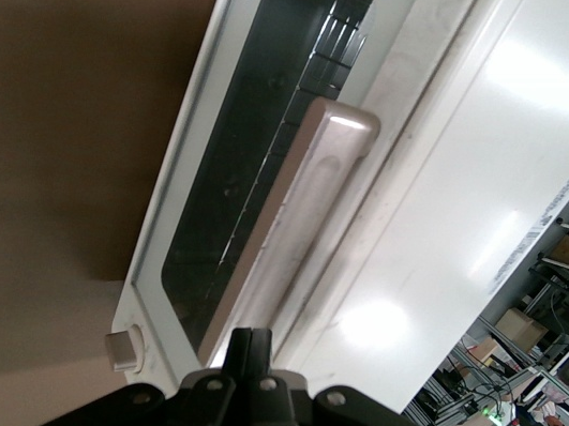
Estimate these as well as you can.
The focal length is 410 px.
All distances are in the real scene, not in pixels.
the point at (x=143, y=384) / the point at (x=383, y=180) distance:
104 millimeters
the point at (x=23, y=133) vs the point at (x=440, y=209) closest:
the point at (x=440, y=209)
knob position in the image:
(x=123, y=348)
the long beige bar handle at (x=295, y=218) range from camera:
162 millimeters
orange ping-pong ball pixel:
not found
